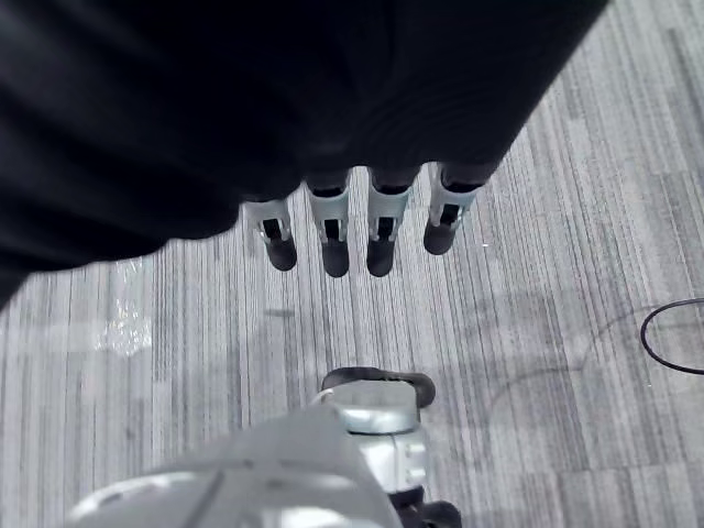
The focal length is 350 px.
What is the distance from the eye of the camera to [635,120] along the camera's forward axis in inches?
23.05

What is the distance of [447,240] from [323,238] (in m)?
0.062

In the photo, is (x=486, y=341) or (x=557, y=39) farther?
(x=486, y=341)

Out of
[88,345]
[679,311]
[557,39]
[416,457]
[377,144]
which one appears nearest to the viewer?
[557,39]

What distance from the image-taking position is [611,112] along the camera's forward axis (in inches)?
23.33

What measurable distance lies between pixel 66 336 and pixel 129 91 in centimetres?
77.1

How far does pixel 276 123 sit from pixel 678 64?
87.4 cm

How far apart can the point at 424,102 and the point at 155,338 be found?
66.5cm

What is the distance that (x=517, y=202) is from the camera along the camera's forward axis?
1.958 ft

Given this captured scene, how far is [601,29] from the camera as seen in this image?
0.620 meters

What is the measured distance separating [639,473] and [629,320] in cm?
22.8

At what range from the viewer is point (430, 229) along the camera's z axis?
0.169m

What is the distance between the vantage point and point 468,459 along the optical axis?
21.84 inches

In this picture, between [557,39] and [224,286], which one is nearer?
[557,39]

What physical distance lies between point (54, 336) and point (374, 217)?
2.494 ft

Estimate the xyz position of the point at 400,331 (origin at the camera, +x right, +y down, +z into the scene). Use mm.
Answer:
(111, 86, 590)

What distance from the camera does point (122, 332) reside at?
0.637 meters

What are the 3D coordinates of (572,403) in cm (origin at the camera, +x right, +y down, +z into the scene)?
(37.0, 19.1, 54.5)

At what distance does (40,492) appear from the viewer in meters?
0.640

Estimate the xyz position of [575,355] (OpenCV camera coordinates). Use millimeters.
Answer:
(381, 119, 552)

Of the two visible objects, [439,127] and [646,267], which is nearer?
[439,127]

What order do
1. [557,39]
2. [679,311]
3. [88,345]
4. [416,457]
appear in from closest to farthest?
[557,39]
[416,457]
[679,311]
[88,345]

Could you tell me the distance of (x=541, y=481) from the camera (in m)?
0.531
